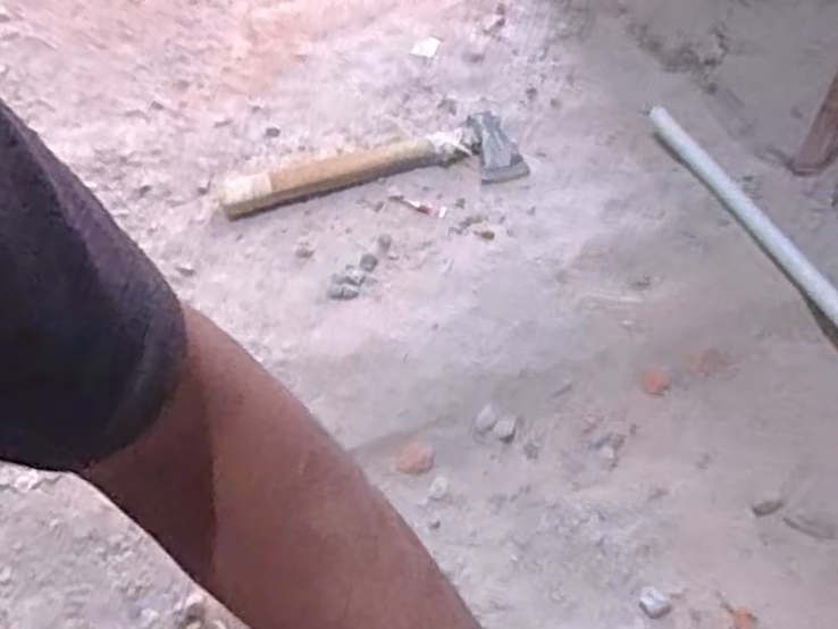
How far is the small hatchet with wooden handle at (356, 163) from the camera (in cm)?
85.2
